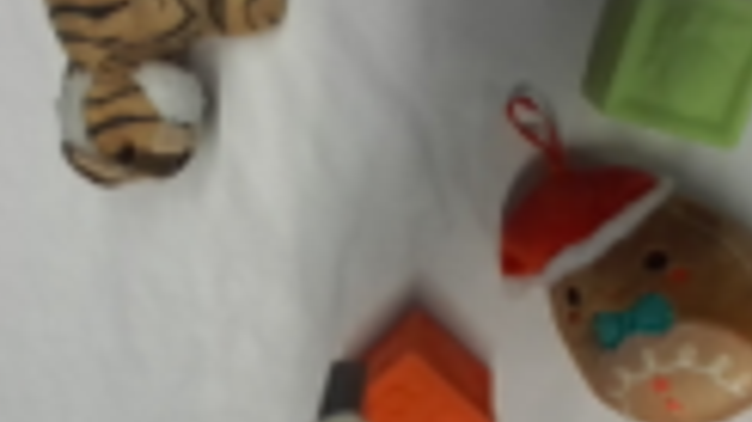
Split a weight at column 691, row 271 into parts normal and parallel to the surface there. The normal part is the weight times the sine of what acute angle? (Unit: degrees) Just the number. 52
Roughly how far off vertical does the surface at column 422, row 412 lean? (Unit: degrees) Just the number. 89
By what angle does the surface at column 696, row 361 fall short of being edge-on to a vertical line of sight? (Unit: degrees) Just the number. 73
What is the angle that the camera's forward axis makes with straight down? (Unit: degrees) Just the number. 16
